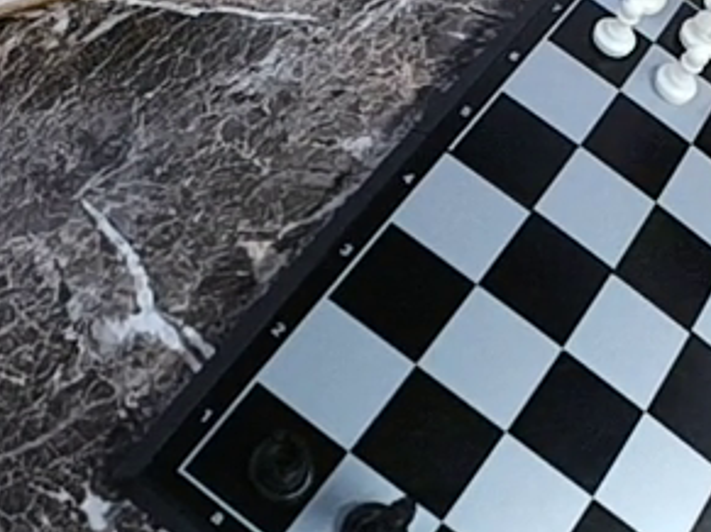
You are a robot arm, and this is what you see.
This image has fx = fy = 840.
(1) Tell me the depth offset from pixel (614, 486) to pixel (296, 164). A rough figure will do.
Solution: About 47 millimetres.
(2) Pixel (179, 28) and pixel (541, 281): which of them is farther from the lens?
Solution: Pixel (179, 28).
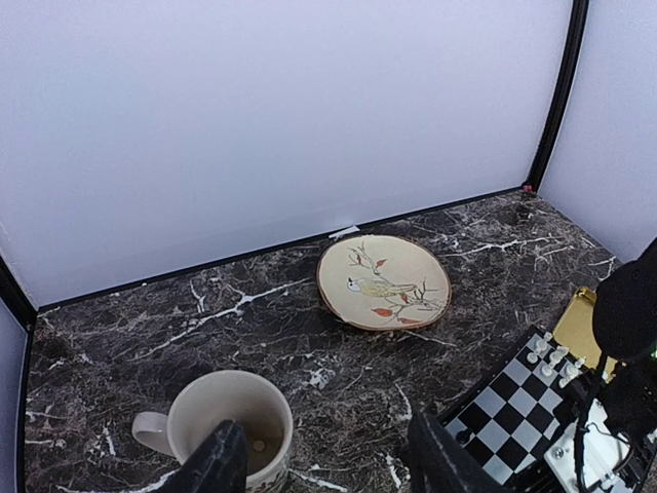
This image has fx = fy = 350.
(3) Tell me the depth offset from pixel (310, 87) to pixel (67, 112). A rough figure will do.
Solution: About -127 millimetres.
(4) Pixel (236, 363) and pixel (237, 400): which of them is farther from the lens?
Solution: Pixel (236, 363).
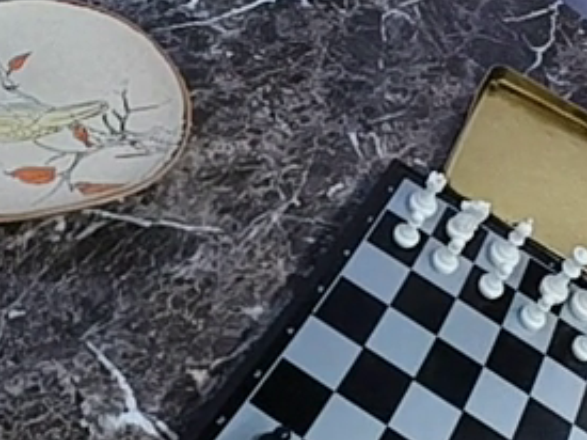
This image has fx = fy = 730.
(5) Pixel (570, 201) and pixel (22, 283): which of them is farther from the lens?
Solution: Pixel (570, 201).
